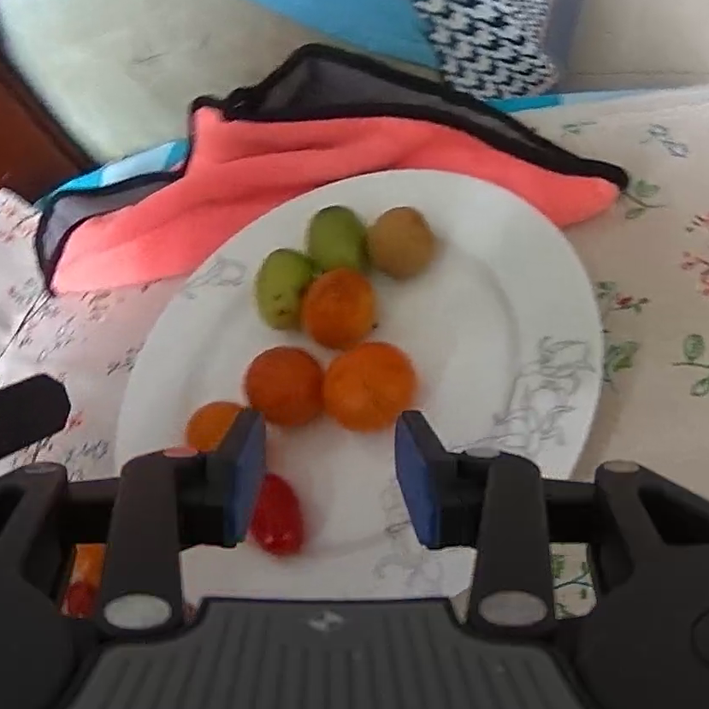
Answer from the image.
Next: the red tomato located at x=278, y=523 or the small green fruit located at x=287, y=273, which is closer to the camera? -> The closer one is the red tomato.
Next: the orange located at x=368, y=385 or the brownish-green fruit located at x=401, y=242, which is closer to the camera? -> The closer one is the orange.
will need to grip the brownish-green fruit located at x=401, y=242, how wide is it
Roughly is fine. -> 3 cm
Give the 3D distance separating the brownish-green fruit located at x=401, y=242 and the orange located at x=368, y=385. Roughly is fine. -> I get 7 cm.
